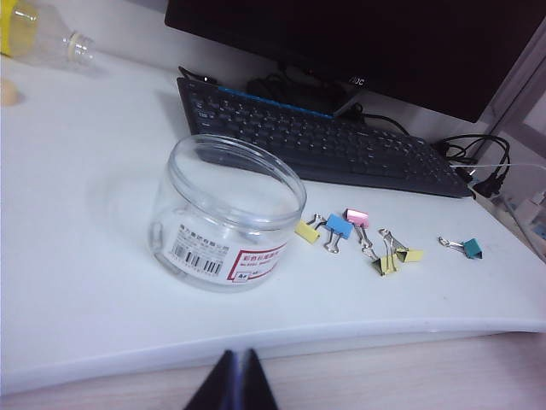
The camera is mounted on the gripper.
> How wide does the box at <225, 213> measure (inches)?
3.5 inches.
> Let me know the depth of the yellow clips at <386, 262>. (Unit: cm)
36.2 centimetres.
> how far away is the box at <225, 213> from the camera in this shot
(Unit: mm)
224 millimetres.
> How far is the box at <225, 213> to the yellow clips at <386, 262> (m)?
0.196 metres.
